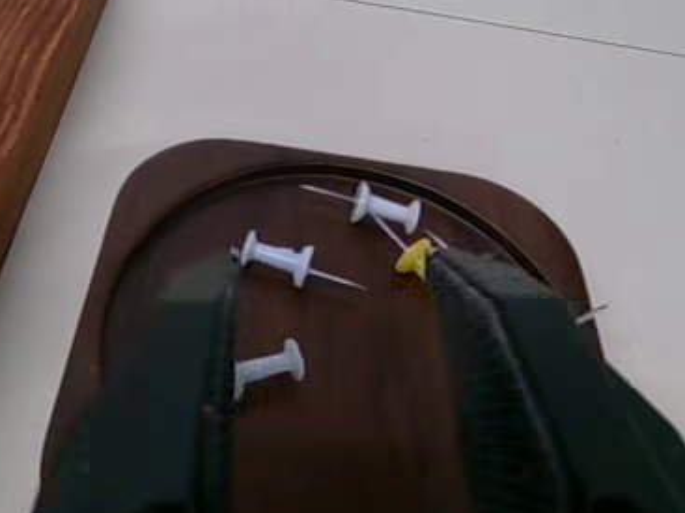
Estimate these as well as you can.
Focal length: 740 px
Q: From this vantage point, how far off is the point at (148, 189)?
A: 14.0 cm
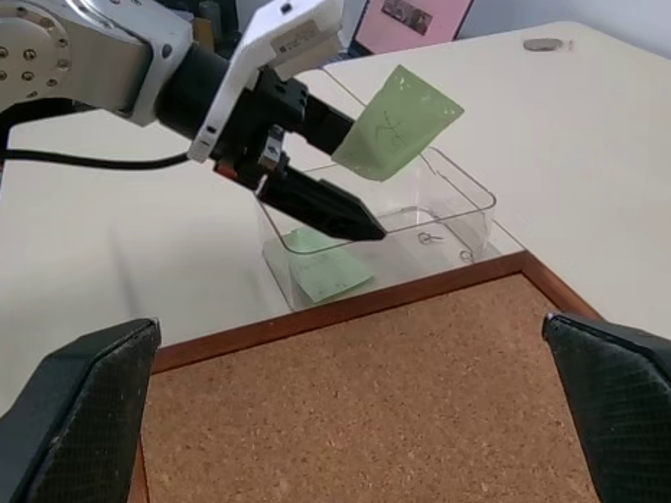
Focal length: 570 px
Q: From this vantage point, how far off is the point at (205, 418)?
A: 29.1 cm
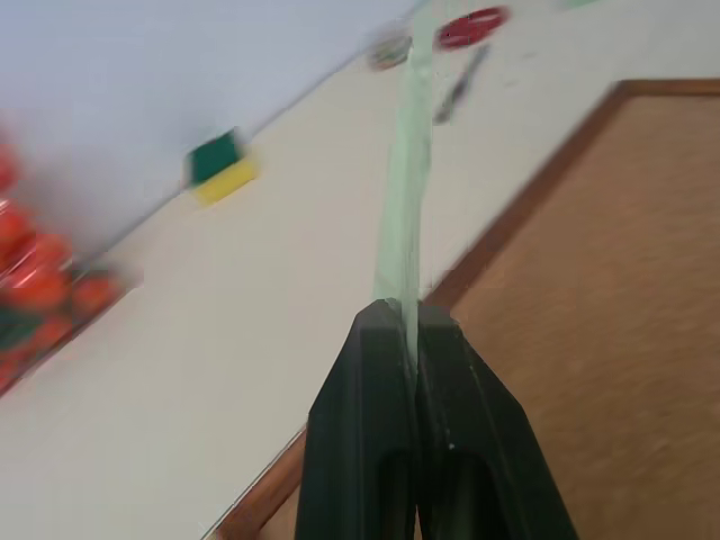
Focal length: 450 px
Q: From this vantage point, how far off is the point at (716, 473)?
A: 14.8 cm
